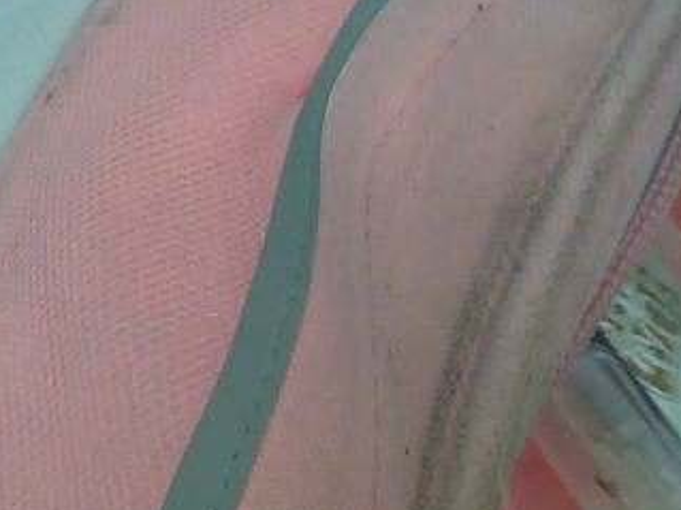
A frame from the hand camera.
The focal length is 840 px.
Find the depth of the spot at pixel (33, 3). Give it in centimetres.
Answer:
roughly 18.6 cm
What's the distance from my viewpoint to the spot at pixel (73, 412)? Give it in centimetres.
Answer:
roughly 14.0 cm
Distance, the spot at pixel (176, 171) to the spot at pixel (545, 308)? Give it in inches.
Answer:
roughly 3.5 in
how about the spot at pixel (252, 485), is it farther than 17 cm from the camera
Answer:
no
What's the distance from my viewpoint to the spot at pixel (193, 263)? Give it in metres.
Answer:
roughly 0.146 m
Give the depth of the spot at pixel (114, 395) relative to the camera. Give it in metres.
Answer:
roughly 0.140 m
